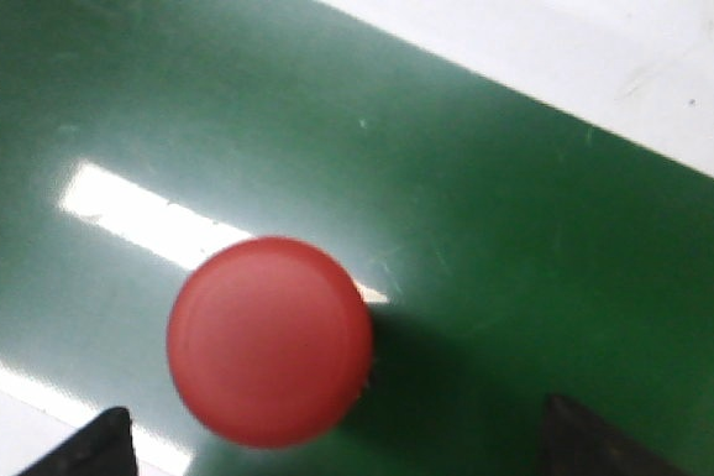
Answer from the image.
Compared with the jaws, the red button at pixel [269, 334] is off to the left.
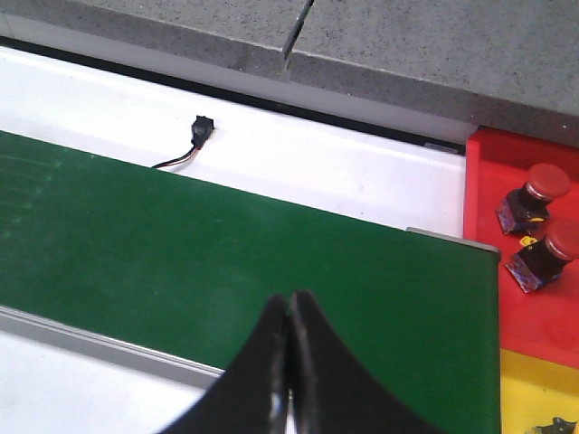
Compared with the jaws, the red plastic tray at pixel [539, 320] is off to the right.
